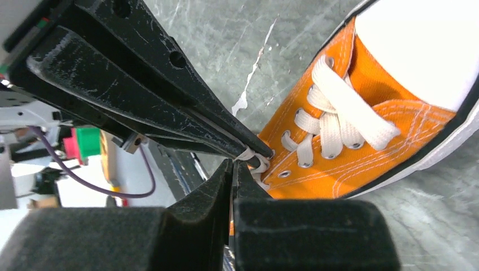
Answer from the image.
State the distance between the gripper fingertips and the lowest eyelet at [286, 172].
I'd put it at 3.5 centimetres.
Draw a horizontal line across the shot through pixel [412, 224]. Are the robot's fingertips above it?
Yes.
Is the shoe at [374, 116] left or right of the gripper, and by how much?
6.4 centimetres to the right, approximately.
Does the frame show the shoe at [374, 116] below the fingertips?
No.
